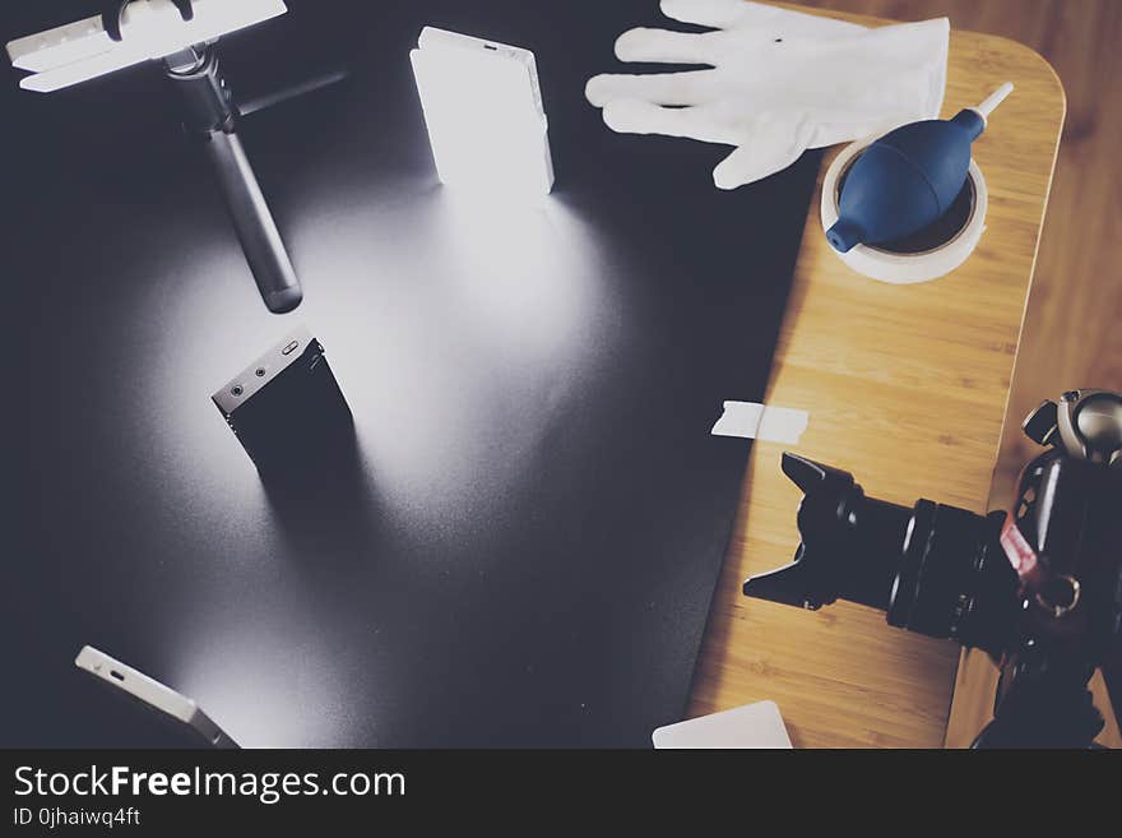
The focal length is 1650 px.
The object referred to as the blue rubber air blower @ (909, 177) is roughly 13.7 centimetres long.
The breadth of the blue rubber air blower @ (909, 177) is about 5.7 centimetres.
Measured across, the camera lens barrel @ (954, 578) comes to 7.9 centimetres.
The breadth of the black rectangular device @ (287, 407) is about 7.1 centimetres.
